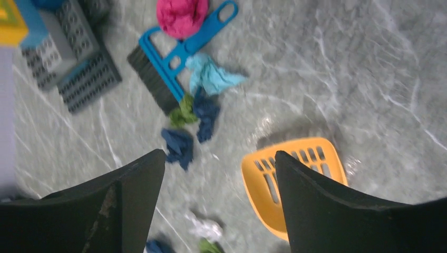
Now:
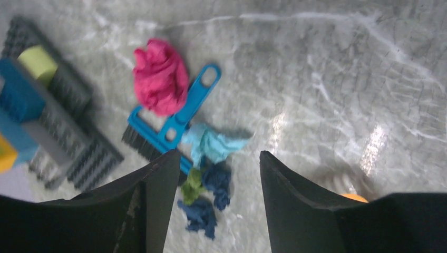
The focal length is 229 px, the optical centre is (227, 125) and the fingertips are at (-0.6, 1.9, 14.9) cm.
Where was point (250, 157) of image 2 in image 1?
[241, 98]
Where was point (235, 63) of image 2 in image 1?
[252, 4]
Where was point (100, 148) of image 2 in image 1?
[102, 64]
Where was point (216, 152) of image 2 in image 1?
[213, 85]
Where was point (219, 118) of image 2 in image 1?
[223, 54]
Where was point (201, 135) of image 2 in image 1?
[205, 61]
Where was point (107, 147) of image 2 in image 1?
[110, 64]
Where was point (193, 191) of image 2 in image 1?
[181, 119]
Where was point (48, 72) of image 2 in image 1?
out of view
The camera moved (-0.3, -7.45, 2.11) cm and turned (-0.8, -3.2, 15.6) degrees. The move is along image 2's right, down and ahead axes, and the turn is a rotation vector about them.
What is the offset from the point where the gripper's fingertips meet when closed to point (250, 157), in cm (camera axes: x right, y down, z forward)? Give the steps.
Match in image 1: (241, 98)
Lens distortion: small
Without the rotation = (241, 98) rotated by (0.8, 3.2, -15.6) degrees = (245, 90)
Disparity in y = 90 - 157 = -67 px
Pixels from centre = 90 - 125 = -35 px
Depth = (focal length * move down - pixels from centre * move ahead) / disparity = (229 * (-7.45) - (-35) * 2.11) / (-67) = (-1706.05 - (-73.85)) / (-67) = -1632.2 / (-67) = 24.4 cm
Right of the camera = (x - centre x) * depth / focal length = (250 - 227) * 24.4 / 229 = 2.5 cm
Down from the camera = (y - centre y) * depth / focal length = (157 - 125) * 24.4 / 229 = 3.4 cm
From the fingertips = (right, down, depth) - fingertips = (2.5, 3.4, 24.4) - (-0.6, 1.9, 14.9) = (3.1, 1.5, 9.5) cm
If I closed now, would that point be between the fingertips? no
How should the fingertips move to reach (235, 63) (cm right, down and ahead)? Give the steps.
Match in image 1: (252, 4)
Lens distortion: small
Without the rotation = (252, 4) rotated by (0.8, 3.2, -15.6) degrees = (231, -5)
Disparity in y = -5 - 63 = -68 px
Pixels from centre = -5 - 125 = -130 px
Depth = (focal length * move down - pixels from centre * move ahead) / disparity = (229 * (-7.45) - (-130) * 2.11) / (-68) = (-1706.05 - (-274.3)) / (-68) = -1431.75 / (-68) = 21.1 cm
Right of the camera = (x - centre x) * depth / focal length = (235 - 227) * 21.1 / 229 = 0.7 cm
Down from the camera = (y - centre y) * depth / focal length = (63 - 125) * 21.1 / 229 = -5.7 cm
From the fingertips = (right, down, depth) - fingertips = (0.7, -5.7, 21.1) - (-0.6, 1.9, 14.9) = (1.3, -7.6, 6.2) cm
If I closed now, would that point be between the fingertips? no
